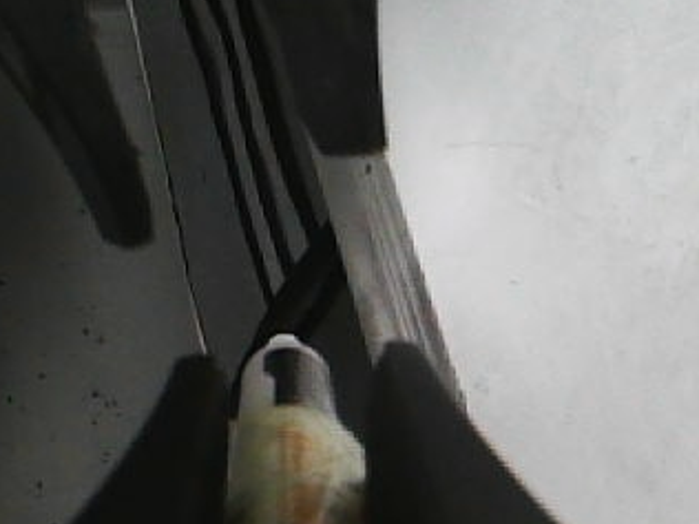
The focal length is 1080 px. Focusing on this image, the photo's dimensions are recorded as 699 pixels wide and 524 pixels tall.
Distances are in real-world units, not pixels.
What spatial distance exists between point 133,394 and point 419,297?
3.147 ft

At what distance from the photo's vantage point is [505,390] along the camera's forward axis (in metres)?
0.278

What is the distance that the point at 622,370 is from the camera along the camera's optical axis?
0.263m

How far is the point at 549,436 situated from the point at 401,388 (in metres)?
0.177

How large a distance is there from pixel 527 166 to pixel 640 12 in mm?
48

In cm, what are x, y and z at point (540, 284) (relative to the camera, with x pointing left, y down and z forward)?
(-4.8, 0.5, 27.7)

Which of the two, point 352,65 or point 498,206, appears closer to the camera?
point 352,65

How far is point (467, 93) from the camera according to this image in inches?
11.61

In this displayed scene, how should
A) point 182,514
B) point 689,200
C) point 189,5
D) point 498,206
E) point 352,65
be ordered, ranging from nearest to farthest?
point 182,514 → point 352,65 → point 689,200 → point 498,206 → point 189,5

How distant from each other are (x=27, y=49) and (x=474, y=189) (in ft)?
0.517

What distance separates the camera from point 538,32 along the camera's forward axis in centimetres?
28.6

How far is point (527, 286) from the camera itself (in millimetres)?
278

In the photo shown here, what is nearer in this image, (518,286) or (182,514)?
(182,514)

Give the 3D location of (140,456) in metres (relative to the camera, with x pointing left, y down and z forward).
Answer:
(0.017, 0.016, 0.091)

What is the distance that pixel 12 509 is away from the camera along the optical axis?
1.130m

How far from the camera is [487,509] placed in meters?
0.084

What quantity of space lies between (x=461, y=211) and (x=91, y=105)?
0.481 ft

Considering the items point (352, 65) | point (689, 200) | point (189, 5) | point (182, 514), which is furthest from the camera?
point (189, 5)

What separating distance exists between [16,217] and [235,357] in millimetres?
723

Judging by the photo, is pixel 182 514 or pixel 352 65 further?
pixel 352 65

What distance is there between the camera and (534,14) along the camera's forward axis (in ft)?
0.943

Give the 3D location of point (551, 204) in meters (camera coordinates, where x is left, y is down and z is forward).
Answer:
(-0.051, -0.015, 0.278)

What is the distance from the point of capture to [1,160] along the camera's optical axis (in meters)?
1.277
